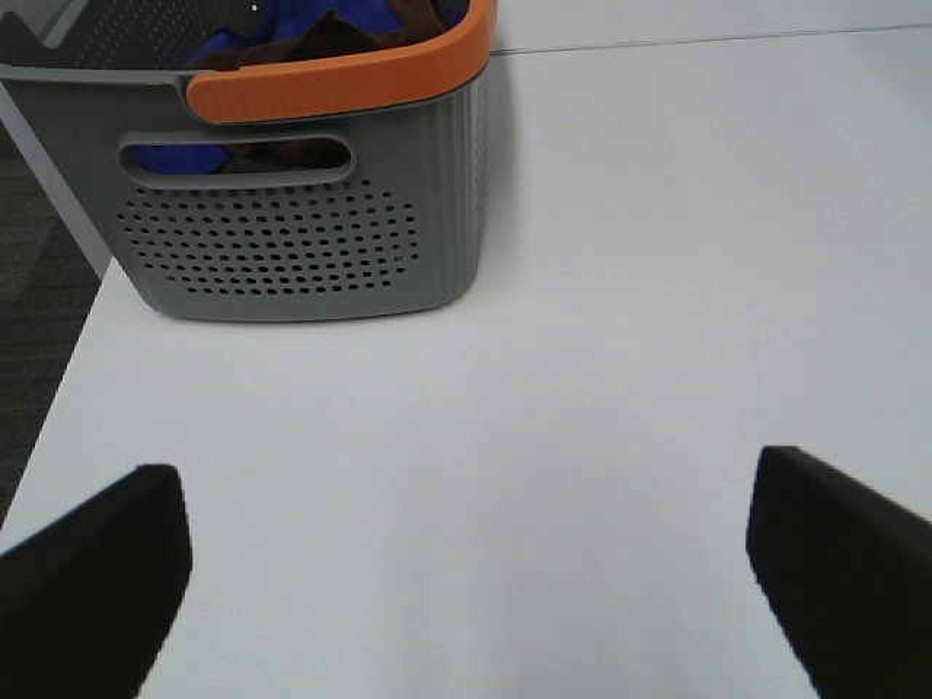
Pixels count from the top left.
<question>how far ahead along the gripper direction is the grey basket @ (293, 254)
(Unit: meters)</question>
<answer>around 0.313m</answer>
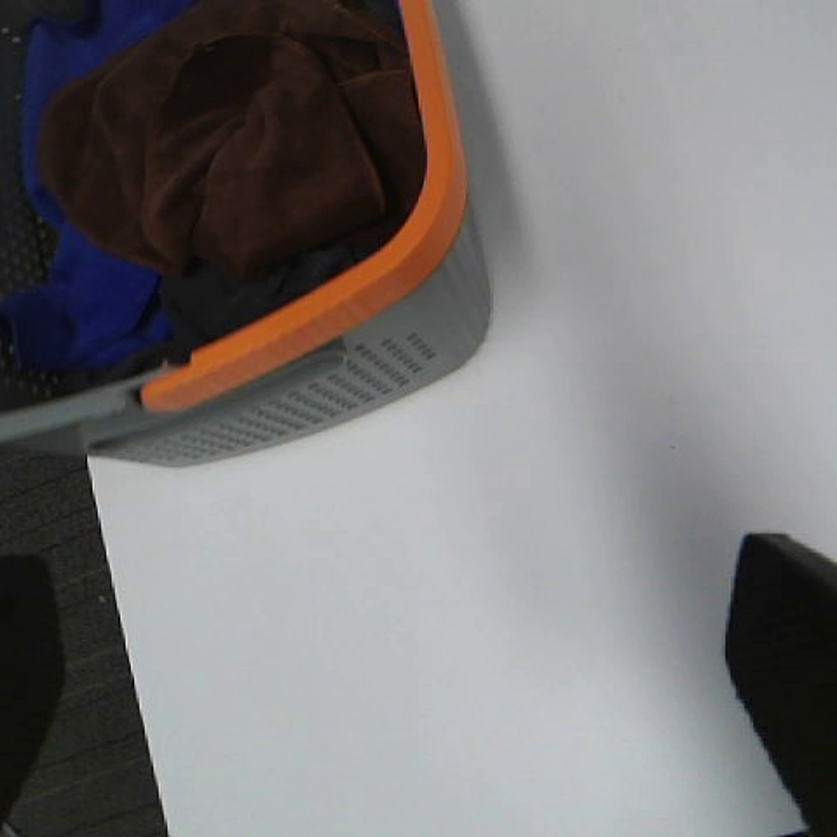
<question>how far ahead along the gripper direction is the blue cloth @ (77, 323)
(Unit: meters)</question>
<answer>around 0.354m</answer>
